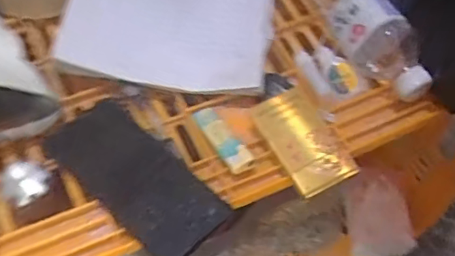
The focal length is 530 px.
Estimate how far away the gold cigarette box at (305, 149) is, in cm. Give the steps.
Endpoints: (272, 97), (332, 186)
True size ≈ 9.7 cm
Size in pixels = sqrt((332 - 272)^2 + (186 - 97)^2) = 107 px
Depth = focal length * true size / size in pixels = 530 * 9.7 / 107 = 48.0 cm
